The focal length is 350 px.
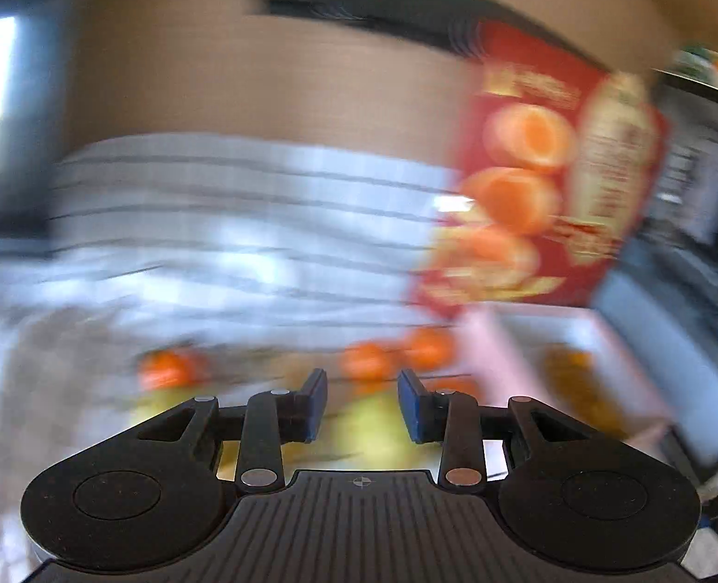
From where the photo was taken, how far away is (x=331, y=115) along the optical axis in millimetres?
335

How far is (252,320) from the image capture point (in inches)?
13.30

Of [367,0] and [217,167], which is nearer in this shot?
[367,0]

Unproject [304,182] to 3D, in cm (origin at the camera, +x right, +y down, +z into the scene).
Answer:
(-6.0, -12.0, 36.8)

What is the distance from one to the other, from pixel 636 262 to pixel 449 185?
326 mm

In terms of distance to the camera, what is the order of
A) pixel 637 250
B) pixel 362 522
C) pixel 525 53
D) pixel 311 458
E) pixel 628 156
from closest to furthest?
pixel 362 522 < pixel 311 458 < pixel 525 53 < pixel 628 156 < pixel 637 250

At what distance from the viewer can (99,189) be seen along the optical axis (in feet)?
0.913

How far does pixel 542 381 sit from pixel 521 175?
22.6cm

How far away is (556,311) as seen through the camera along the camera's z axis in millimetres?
367

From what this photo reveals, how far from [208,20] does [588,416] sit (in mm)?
566

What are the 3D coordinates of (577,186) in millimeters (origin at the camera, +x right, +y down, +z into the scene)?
(227, -110, 301)

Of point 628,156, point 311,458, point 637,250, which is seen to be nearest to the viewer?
point 311,458

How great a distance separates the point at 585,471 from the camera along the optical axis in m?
0.053

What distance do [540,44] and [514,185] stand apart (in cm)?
16.0

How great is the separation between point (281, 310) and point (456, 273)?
194mm

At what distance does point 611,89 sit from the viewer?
25.6 centimetres

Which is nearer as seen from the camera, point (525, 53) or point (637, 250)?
point (525, 53)

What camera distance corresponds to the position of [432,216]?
0.417 m

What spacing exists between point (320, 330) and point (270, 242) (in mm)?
102

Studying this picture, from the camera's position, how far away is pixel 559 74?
0.257 metres

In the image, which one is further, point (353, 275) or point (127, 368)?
point (353, 275)

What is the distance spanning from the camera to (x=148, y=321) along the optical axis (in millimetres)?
289

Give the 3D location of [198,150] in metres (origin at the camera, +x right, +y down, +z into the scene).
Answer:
(-0.172, -0.151, 0.325)
